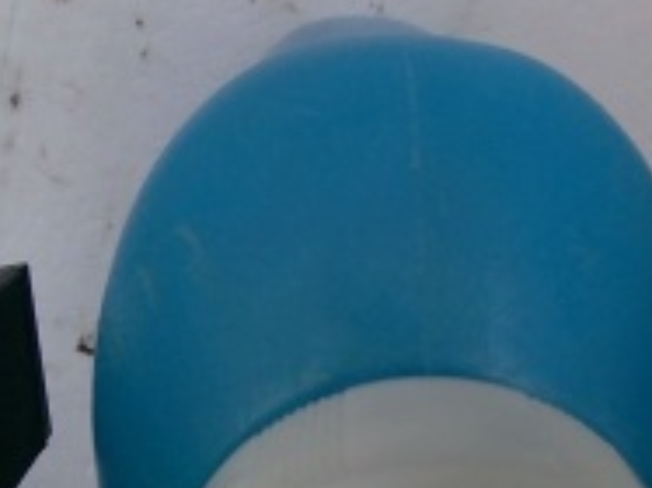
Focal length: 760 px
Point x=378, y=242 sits 0.051 m from the camera.
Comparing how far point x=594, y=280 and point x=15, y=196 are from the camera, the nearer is point x=594, y=280.
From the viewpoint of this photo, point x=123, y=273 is 0.061 m away.
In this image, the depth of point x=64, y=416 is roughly 0.240 m.
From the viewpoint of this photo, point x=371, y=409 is 0.043 m away.
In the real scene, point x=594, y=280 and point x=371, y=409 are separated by 0.019 m, point to point.
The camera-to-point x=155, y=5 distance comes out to 0.209 m.
